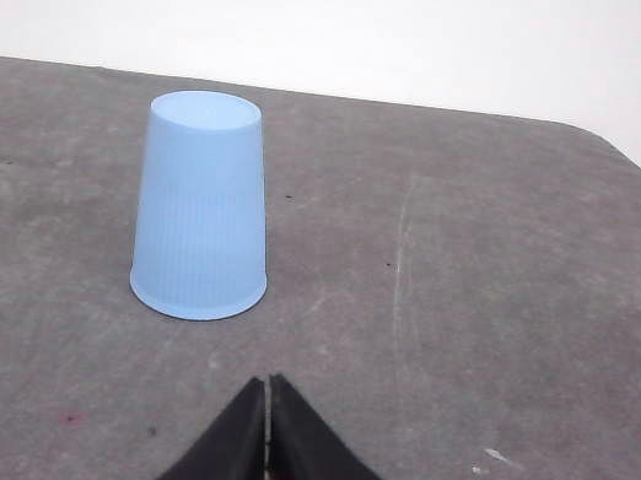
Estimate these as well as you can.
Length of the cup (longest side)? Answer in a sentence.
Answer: I'd put the cup at 12.5 centimetres.
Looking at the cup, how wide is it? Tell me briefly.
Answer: Maybe 6.7 centimetres.
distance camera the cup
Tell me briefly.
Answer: Close to 29.3 centimetres.
